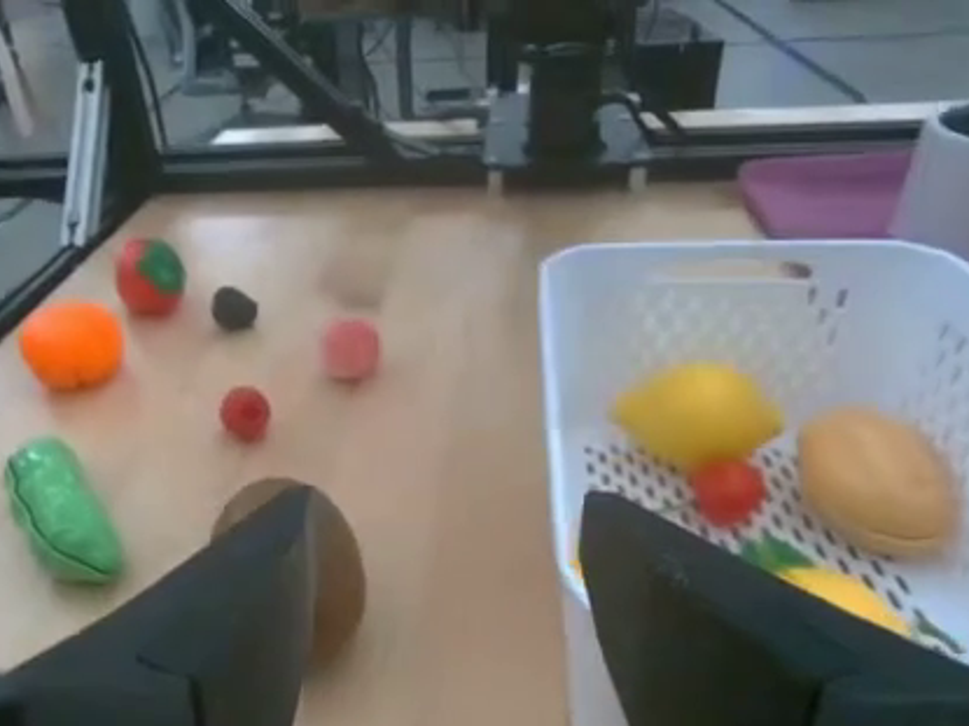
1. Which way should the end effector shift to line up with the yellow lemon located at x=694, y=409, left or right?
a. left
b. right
b
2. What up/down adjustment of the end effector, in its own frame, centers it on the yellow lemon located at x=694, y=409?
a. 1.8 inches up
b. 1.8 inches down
b
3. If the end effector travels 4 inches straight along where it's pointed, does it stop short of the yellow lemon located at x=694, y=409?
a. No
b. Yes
b
